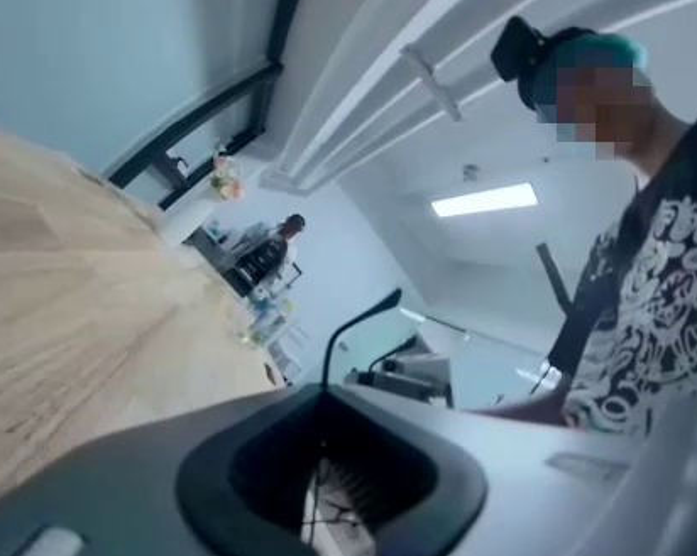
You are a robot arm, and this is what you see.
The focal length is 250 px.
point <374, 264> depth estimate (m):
3.8
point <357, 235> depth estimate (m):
3.7
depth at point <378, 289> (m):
3.9
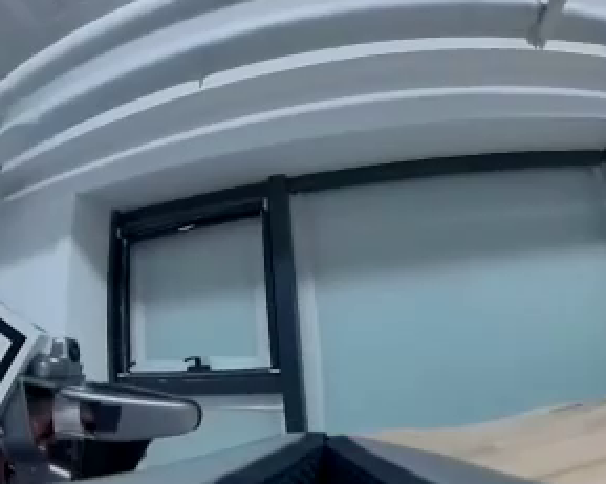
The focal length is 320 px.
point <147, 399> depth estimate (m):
0.2
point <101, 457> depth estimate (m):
0.2
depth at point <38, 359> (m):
0.2
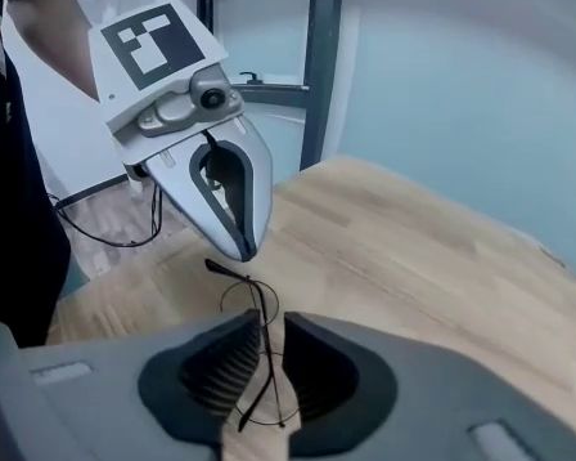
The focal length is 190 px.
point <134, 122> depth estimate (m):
0.1
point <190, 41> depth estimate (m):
0.1
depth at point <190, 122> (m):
0.1
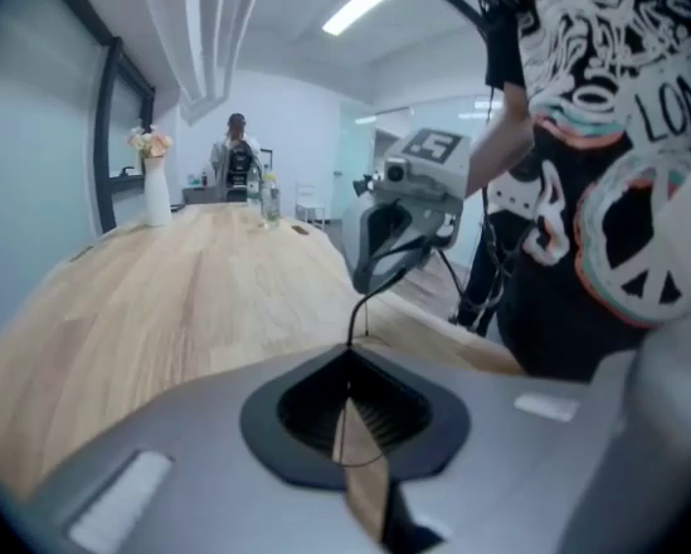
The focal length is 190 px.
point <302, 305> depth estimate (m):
0.3
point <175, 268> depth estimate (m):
0.3
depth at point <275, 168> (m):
2.8
